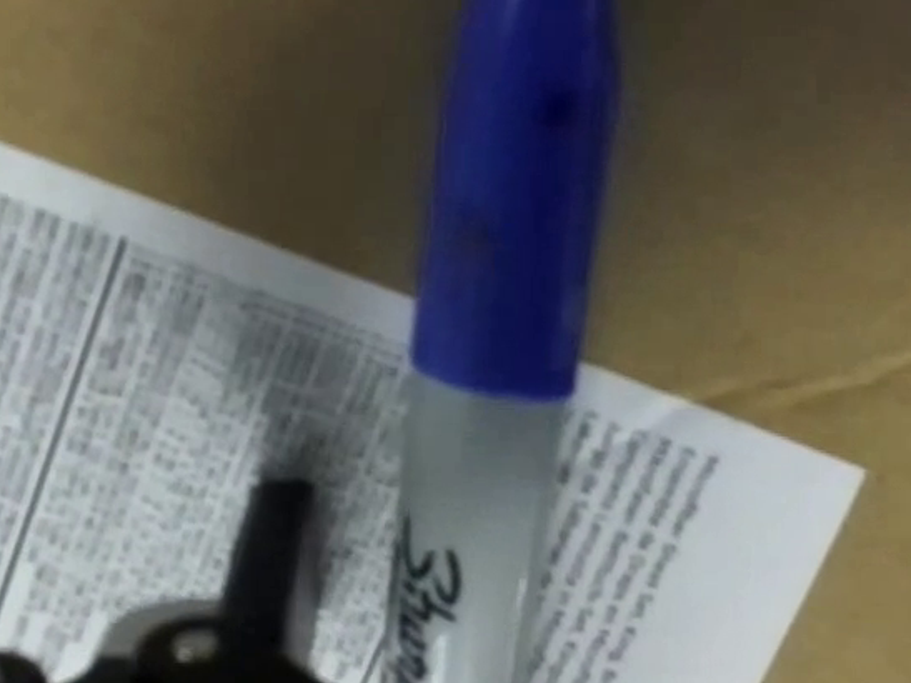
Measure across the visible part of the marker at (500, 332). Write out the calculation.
Physical size ≈ 1.9 cm
Edge pixels: (415, 321), (580, 344)
Size in the image = √((580 − 415)² + (344 − 321)²) = 167 px
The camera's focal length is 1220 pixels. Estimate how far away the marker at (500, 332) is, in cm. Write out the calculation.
Distance from the camera = focal length × physical size / size in the image = 1220 × 1.9 / 167 = 13.9 cm
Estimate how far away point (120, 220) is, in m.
0.144
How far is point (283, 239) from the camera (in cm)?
14.7
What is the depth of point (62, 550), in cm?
15.5
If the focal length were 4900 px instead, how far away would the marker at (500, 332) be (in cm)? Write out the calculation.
Distance from the camera = focal length × physical size / size in the image = 4900 × 1.9 / 167 = 55.7 cm
